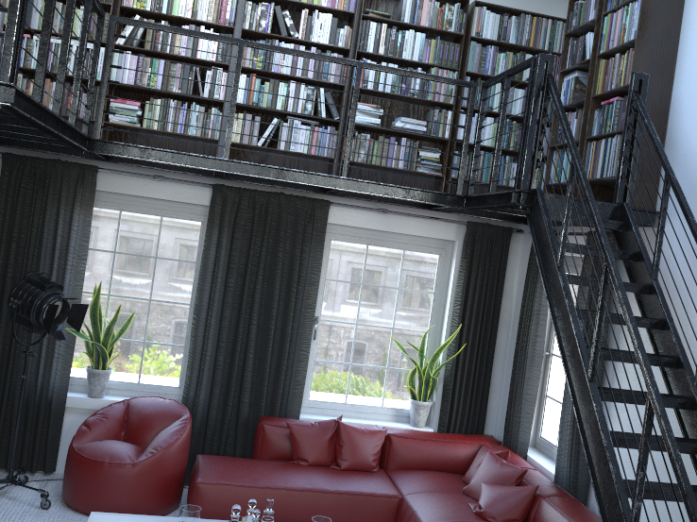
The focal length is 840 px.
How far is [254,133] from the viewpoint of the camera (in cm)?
646

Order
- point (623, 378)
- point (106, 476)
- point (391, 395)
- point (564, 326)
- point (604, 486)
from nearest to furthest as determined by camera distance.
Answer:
point (604, 486) < point (564, 326) < point (623, 378) < point (106, 476) < point (391, 395)

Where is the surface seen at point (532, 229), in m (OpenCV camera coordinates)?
(1.08, -0.18, 4.89)

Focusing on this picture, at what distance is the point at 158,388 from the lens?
682 cm

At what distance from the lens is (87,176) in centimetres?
645

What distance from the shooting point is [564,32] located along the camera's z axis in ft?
22.4

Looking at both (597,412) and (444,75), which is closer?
(597,412)

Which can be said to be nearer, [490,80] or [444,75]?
[490,80]

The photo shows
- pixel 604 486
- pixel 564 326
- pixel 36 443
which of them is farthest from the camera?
pixel 36 443

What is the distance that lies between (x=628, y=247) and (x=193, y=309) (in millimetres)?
3542

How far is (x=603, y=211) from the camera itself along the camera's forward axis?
4989 mm

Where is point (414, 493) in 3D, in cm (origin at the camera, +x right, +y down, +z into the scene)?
(47, 166, 600)

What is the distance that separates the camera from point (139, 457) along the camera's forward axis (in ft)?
19.3

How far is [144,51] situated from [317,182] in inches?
68.1

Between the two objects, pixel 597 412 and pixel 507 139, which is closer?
pixel 597 412

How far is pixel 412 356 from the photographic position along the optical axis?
282 inches

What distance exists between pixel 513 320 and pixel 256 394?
226cm

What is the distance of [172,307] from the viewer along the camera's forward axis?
6837 millimetres

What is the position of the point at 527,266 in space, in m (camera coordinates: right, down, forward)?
(1.48, 0.05, 6.86)

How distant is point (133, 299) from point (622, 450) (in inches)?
153

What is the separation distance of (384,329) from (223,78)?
2.45 metres

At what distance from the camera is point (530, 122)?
16.2ft

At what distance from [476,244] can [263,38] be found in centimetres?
240
